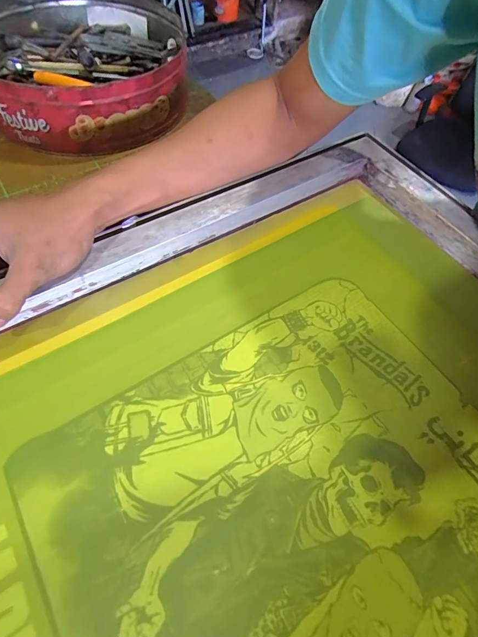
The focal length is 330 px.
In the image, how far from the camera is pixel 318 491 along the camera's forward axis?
23.3 cm

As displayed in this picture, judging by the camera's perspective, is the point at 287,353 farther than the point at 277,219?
No

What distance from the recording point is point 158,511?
21.7cm

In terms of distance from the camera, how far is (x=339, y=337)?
29.3 cm

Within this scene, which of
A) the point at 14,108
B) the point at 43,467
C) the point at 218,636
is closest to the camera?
the point at 218,636

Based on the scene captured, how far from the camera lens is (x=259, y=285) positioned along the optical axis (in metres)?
0.311

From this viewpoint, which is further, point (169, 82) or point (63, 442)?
point (169, 82)

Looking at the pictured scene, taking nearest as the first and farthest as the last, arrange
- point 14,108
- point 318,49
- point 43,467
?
point 43,467, point 318,49, point 14,108

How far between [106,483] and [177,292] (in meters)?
0.159

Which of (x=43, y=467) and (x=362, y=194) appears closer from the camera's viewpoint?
(x=43, y=467)

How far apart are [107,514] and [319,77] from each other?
14.73 inches

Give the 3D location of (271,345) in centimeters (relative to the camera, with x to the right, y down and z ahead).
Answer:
(2.7, 2.2, 28.4)

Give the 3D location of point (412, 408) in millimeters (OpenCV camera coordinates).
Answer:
(136, 71, 269)

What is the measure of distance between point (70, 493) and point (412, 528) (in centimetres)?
22.9

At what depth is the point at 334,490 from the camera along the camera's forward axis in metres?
0.234

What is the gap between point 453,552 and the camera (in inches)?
8.81

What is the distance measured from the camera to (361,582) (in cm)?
21.0

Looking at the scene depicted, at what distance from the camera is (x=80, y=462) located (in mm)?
226

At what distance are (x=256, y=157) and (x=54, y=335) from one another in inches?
10.08

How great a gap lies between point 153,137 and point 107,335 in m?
0.269

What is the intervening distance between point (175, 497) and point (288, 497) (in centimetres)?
7.7

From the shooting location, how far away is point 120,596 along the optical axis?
19.4 cm

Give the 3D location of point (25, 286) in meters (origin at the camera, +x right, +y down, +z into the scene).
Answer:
(-0.159, -0.024, 0.238)
